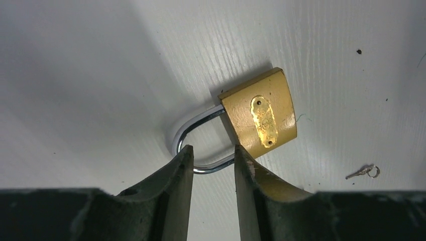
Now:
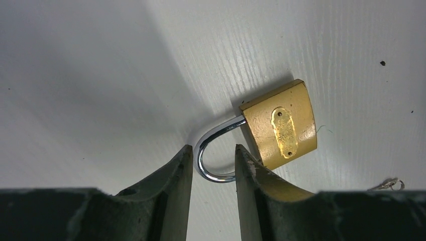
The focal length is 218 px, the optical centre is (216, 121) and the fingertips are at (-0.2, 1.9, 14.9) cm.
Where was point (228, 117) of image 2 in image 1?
[207, 106]
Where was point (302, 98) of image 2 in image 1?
[281, 86]
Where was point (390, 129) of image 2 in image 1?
[367, 117]
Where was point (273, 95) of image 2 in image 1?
[252, 84]
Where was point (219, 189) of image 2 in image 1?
[201, 180]
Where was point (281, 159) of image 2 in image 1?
[262, 149]
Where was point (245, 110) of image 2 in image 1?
[224, 99]
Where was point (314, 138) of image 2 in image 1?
[294, 127]
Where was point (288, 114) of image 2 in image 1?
[267, 103]
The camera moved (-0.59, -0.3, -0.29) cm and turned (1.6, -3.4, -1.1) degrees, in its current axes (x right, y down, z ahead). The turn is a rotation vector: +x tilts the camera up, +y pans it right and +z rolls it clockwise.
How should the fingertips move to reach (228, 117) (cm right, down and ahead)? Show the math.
In image 1: (207, 106)
Lens distortion: small
Corrected for the turn = (207, 106) rotated by (-1.6, 3.4, 1.1) degrees = (220, 112)
Parallax in x = 220 - 228 = -8 px, too small to triangulate
Estimated depth ≈ 16.8 cm
Right of the camera = (x - centre x) × depth / focal length = (228 - 216) × 16.8 / 218 = 0.9 cm
Down from the camera = (y - centre y) × depth / focal length = (117 - 121) × 16.8 / 218 = -0.3 cm
From the fingertips = (right, down, depth) - fingertips = (0.9, -0.3, 16.8) - (-0.2, 1.9, 14.9) = (1.1, -2.2, 1.9) cm
Would the fingertips close on that exact spot? no
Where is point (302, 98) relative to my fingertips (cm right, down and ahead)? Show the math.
In image 1: (281, 86)
Lens distortion: small
Corrected for the turn = (281, 86) rotated by (-1.6, 3.4, 1.1) degrees = (296, 93)
Parallax in x = 296 - 302 = -6 px, too small to triangulate
Estimated depth ≈ 15.9 cm
Right of the camera = (x - centre x) × depth / focal length = (302 - 216) × 15.9 / 218 = 6.3 cm
Down from the camera = (y - centre y) × depth / focal length = (98 - 121) × 15.9 / 218 = -1.7 cm
From the fingertips = (right, down, depth) - fingertips = (6.3, -1.7, 15.9) - (-0.2, 1.9, 14.9) = (6.5, -3.6, 1.0) cm
Would the fingertips close on that exact spot? no
